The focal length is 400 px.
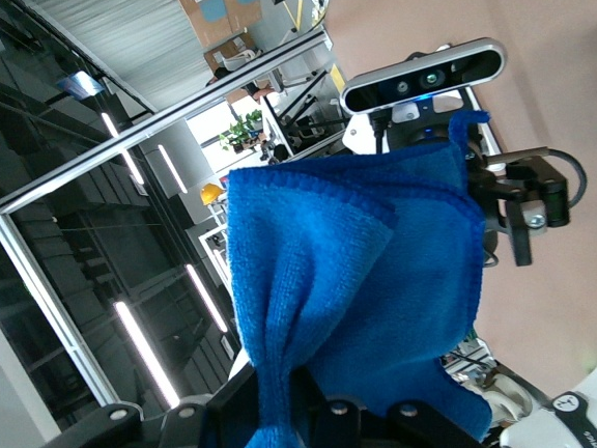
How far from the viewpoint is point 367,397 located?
166mm

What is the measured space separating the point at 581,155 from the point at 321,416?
20.76 inches

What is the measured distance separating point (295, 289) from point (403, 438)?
2.51 inches

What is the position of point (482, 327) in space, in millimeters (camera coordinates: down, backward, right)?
(279, -1068, 497)

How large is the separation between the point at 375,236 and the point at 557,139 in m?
0.492

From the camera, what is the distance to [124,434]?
0.336 ft

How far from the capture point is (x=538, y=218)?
0.747 ft

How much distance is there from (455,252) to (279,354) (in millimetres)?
84

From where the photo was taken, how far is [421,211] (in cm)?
16.4

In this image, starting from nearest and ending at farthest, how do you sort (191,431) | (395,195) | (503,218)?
1. (191,431)
2. (395,195)
3. (503,218)

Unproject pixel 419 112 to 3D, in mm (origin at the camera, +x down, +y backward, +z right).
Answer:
(-80, -288, 87)

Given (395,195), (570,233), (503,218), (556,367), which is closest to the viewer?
(395,195)

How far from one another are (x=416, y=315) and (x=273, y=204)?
0.078 meters

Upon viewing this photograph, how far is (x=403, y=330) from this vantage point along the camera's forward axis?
16.8 centimetres

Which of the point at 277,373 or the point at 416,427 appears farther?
the point at 277,373

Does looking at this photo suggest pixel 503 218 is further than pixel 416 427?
Yes

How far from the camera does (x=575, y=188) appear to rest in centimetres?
51.3

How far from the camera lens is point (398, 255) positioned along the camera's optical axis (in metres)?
0.167

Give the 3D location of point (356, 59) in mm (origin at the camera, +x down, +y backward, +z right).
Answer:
(-421, -1029, 148)

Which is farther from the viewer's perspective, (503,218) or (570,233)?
(570,233)

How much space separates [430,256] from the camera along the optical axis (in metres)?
0.169

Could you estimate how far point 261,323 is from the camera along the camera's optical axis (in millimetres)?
150

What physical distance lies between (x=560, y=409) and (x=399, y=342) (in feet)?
1.990
